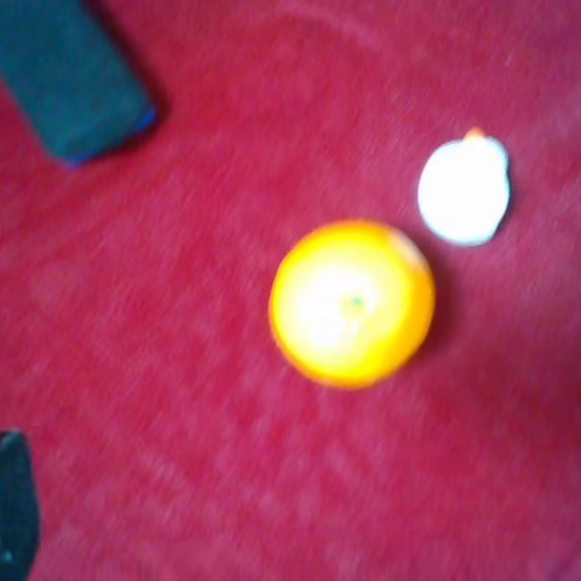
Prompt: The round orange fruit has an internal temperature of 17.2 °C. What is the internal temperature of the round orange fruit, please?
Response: 17.2 °C.

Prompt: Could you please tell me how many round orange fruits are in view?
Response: Just one.

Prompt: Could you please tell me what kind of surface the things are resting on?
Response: A red cloth-like surface.

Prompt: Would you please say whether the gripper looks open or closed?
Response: The gripper appears to be open.

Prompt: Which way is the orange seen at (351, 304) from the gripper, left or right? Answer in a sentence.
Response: That's right.

